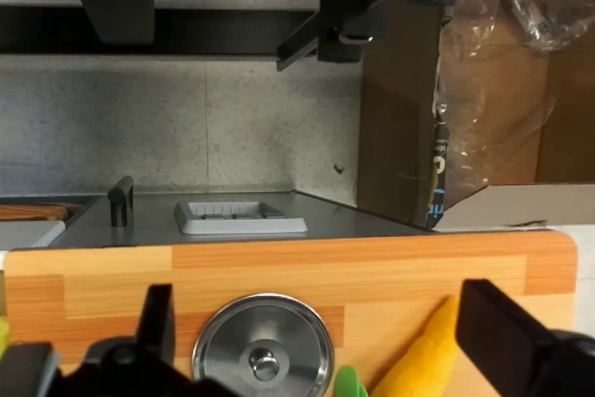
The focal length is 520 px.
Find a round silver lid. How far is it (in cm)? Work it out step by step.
Pixel: (262, 352)
Edge pixels: (210, 321), (329, 381)
Apparent size = √((329 - 210)² + (381 - 321)²) = 133 px
Physical size ≈ 9.5 cm
Distance from the camera = focal length · physical size / apparent size = 520 · 9.5 / 133 = 37.1 cm
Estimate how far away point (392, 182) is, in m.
0.685
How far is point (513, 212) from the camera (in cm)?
64.8
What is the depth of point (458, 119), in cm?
85.2
